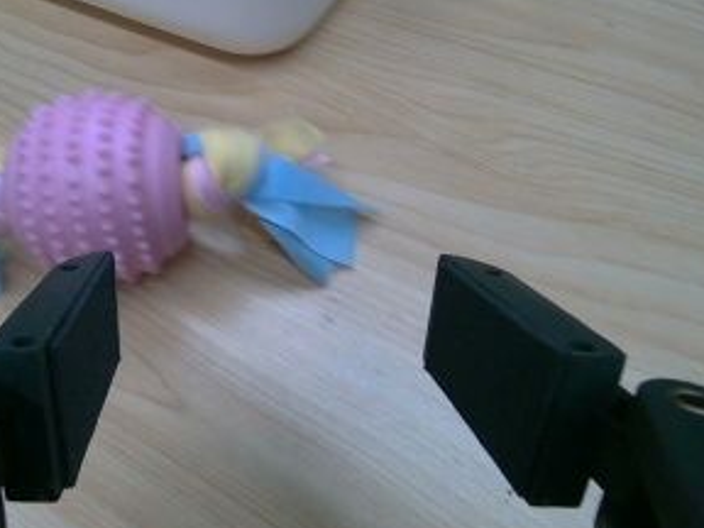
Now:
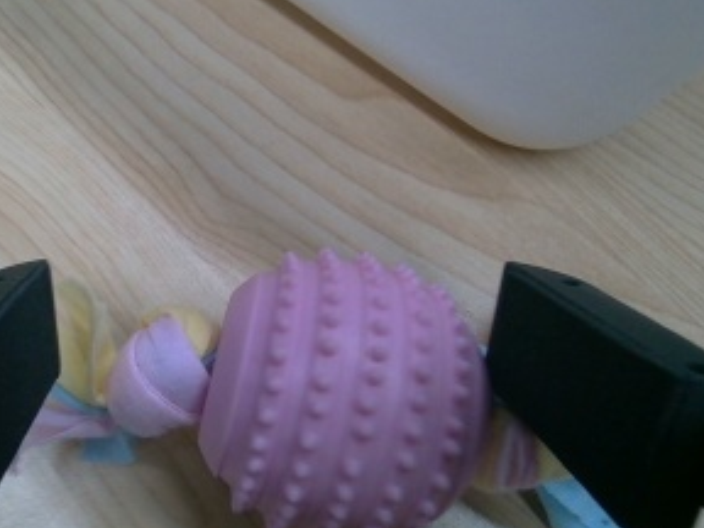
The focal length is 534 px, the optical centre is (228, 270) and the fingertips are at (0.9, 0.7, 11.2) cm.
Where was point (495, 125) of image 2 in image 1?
[228, 41]
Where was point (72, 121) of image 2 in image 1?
out of view
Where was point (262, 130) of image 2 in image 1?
[76, 85]
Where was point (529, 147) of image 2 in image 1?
[260, 53]
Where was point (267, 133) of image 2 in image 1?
[79, 86]
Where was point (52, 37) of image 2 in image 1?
out of view
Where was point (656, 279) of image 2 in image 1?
[365, 116]
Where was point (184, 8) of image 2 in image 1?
[12, 25]
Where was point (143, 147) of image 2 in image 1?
out of view
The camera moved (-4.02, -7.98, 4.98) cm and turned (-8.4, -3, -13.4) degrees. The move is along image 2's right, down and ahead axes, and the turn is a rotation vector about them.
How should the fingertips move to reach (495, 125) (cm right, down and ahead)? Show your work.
In image 1: (228, 41)
Lens distortion: small
Corrected for the turn = (228, 41) rotated by (8.4, 3, 13.4) degrees = (324, -49)
Disparity in y = -49 − 125 = -174 px
Pixels from centre = -49 − 270 = -319 px
Depth = (focal length × move down − pixels from centre × move ahead) ÷ disparity = (534 × (-7.98) − (-319) × 4.98) ÷ (-174) = (-4261.32 − (-1588.62)) ÷ (-174) = -2672.7 ÷ (-174) = 15.4 cm
Right of the camera = (x − centre x) × depth ÷ focal length = (495 − 228) × 15.4 ÷ 534 = 7.7 cm
Down from the camera = (y − centre y) × depth ÷ focal length = (125 − 270) × 15.4 ÷ 534 = -4.2 cm
Offset = (right, down, depth) − fingertips = (7.7, -4.2, 15.4) − (0.9, 0.7, 11.2) = (6.8, -4.9, 4.2) cm
Would the fingertips close on that exact spot? no
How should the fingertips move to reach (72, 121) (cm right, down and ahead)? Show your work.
In image 1: out of view, so can't triangulate
Depth by eye ≈ 16.3 cm
Right of the camera = (x − centre x) × depth ÷ focal length = (72 − 228) × 16.3 ÷ 534 = -4.8 cm
Down from the camera = (y − centre y) × depth ÷ focal length = (121 − 270) × 16.3 ÷ 534 = -4.5 cm
Offset = (right, down, depth) − fingertips = (-4.8, -4.5, 16.3) − (0.9, 0.7, 11.2) = (-5.7, -5.2, 5.1) cm
Would the fingertips close on that exact spot? no
